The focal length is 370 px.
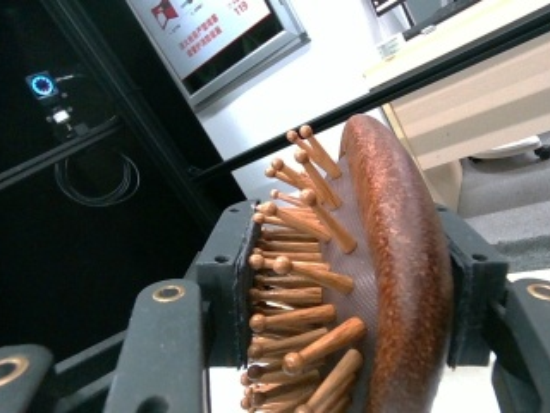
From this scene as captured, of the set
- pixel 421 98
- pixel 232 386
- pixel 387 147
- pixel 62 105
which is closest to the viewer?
pixel 387 147

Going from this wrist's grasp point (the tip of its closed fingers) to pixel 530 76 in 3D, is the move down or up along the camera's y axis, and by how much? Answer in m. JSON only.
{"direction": "up", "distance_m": 0.378}

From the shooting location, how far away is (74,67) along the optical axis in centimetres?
129.3

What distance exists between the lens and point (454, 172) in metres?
1.635

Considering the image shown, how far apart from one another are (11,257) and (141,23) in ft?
2.717

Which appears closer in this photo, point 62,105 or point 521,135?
point 521,135

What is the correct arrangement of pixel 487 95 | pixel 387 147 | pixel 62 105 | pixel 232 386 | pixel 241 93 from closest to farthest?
pixel 387 147, pixel 232 386, pixel 487 95, pixel 62 105, pixel 241 93

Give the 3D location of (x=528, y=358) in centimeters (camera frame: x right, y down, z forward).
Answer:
(4.2, 2.5, 5.8)

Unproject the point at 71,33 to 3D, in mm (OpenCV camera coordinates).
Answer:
(-657, -561, 1256)

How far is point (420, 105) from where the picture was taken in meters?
1.189

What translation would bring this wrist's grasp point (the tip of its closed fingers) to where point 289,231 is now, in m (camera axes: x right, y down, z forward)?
(-0.013, 0.000, -0.012)

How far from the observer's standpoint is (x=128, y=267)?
138.3cm

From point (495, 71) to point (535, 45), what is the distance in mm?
111

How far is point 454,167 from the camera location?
165.3 centimetres

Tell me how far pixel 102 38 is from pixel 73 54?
0.357 ft

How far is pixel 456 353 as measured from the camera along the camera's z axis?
7.5 centimetres

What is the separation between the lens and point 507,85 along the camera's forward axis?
41.00 inches

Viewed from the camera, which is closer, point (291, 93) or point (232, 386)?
point (232, 386)

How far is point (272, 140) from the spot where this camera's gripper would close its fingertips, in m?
1.052

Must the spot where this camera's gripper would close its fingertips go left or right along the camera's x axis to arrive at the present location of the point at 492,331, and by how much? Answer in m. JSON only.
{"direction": "right", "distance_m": 0.026}

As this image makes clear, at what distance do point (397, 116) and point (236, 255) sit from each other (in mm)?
1281

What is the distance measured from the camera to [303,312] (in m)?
0.081

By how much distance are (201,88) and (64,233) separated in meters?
0.723

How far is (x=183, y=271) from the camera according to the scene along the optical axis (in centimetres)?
150.7

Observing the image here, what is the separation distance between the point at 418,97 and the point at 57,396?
4.197 feet

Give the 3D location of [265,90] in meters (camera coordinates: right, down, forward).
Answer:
(-0.032, -0.428, 1.385)

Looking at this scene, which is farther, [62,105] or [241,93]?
[241,93]
